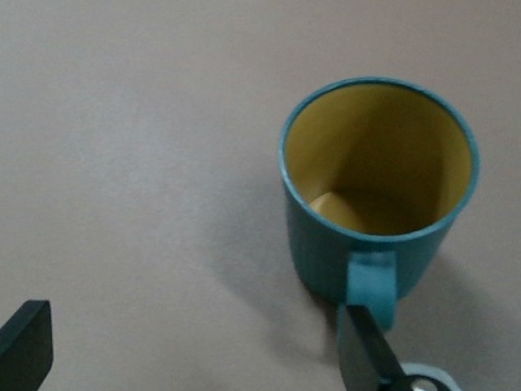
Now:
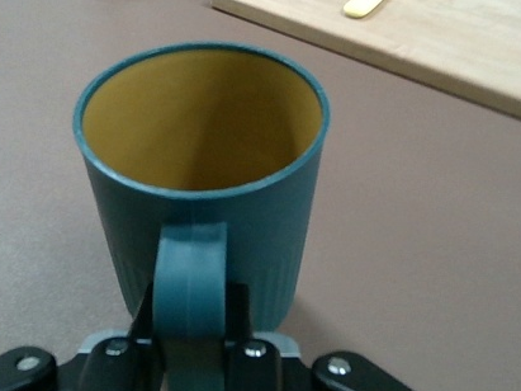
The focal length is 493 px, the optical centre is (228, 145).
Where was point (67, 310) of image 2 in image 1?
[273, 241]
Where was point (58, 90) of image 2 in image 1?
[237, 33]
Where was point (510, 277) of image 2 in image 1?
out of view
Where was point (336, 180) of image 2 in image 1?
[511, 136]
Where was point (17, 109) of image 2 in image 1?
[203, 53]
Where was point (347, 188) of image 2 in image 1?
out of view
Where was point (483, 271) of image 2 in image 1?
out of view
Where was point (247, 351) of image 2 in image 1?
on the gripper
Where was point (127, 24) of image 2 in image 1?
out of view
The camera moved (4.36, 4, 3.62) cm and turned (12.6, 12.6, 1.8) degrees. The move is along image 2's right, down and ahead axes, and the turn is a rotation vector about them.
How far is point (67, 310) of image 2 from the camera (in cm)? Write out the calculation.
Match in image 1: (273, 241)
Lens distortion: small
With the camera's turn undone = (273, 241) rotated by (-12.6, -12.6, -1.8) degrees = (168, 362)
Parallax in x = 168 − 67 = 101 px
Pixels from centre = 168 − 228 = -60 px
Depth = (focal length × move right − pixels from centre × move ahead) ÷ parallax = (493 × 4.36 − (-60) × 3.62) ÷ 101 = (2149.48 − (-217.2)) ÷ 101 = 2366.68 ÷ 101 = 23.4 cm
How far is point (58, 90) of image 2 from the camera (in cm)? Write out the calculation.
Match in image 1: (237, 33)
Lens distortion: small
With the camera's turn undone = (237, 33) rotated by (-12.6, -12.6, -1.8) degrees = (126, 144)
Parallax in x = 126 − 58 = 68 px
Pixels from centre = 126 − 228 = -102 px
Depth = (focal length × move right − pixels from centre × move ahead) ÷ parallax = (493 × 4.36 − (-102) × 3.62) ÷ 68 = (2149.48 − (-369.24)) ÷ 68 = 2518.72 ÷ 68 = 37.0 cm
